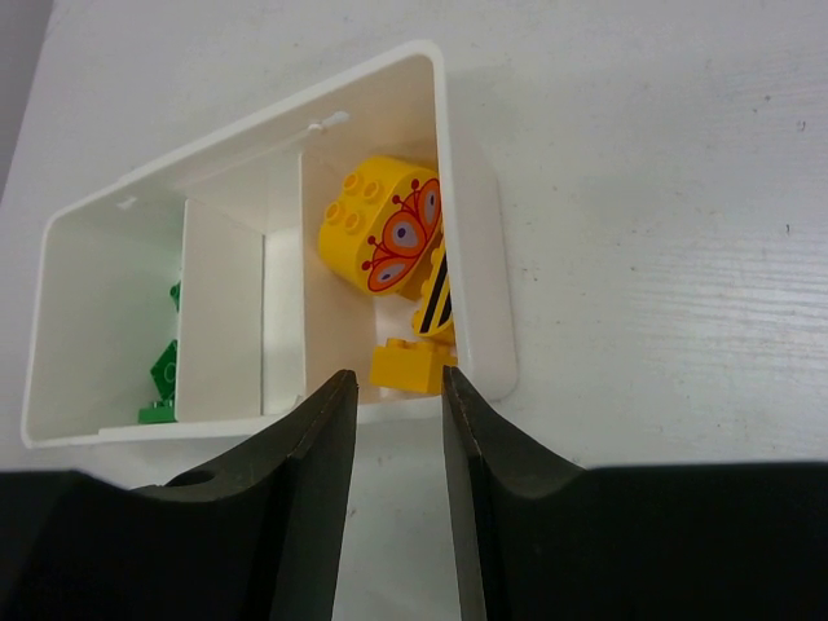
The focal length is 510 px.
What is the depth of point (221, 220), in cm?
30.8
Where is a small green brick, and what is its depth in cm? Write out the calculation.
Pixel: (162, 371)
Opposite edges: (162, 399), (164, 351)
Span in pixels = sqrt((164 - 162)^2 + (399 - 351)^2) = 48 px
Real span: about 3.2 cm
Depth = focal length * real span / span in pixels = 510 * 3.2 / 48 = 34.0 cm
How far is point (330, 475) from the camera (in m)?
0.10
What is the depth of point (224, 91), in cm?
40.0
